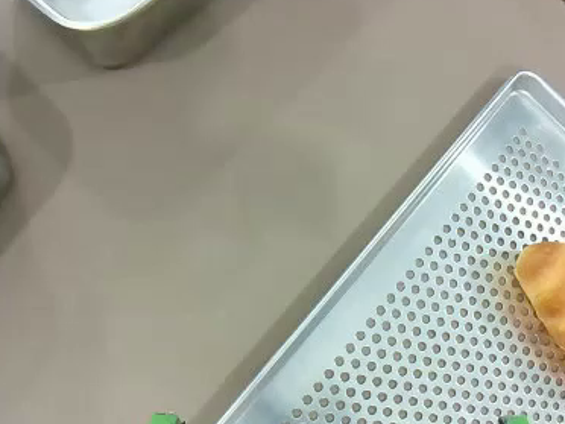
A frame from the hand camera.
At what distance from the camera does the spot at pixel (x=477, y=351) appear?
About 26.6 centimeters.
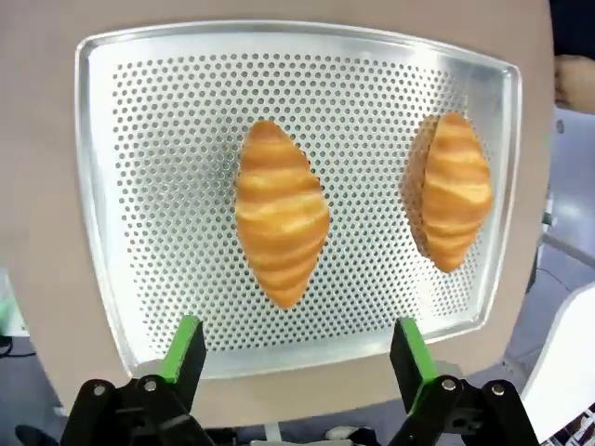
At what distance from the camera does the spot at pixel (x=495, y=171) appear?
About 30.8 centimeters.
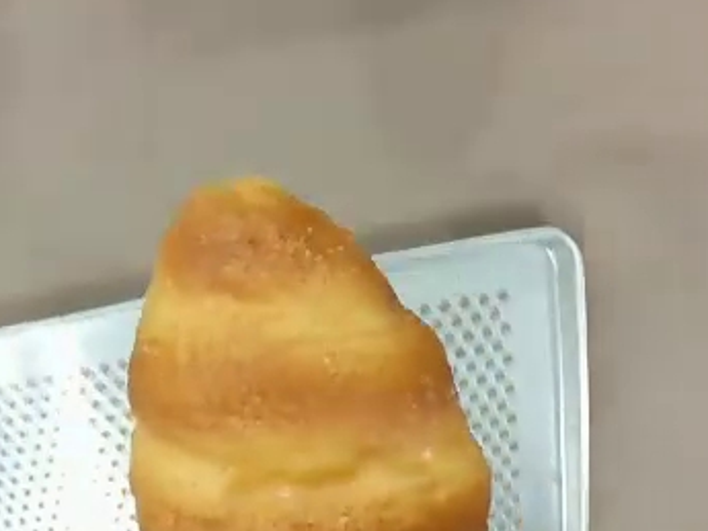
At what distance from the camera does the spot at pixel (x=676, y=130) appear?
About 28.9 centimeters.
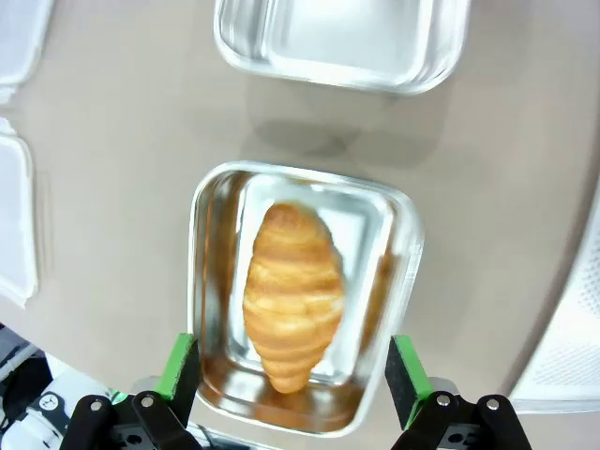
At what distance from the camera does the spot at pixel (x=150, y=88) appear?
About 22.1 centimeters.
